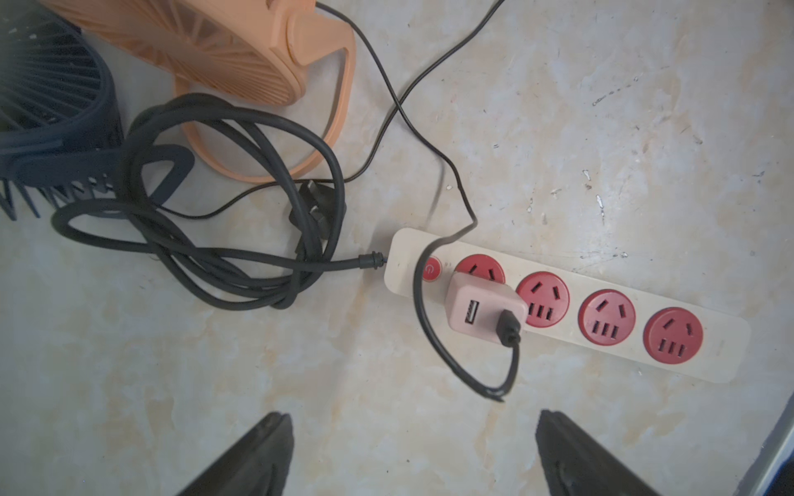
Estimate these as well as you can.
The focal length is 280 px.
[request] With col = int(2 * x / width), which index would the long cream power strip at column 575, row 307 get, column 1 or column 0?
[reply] column 1
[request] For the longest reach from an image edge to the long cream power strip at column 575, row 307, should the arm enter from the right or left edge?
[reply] left
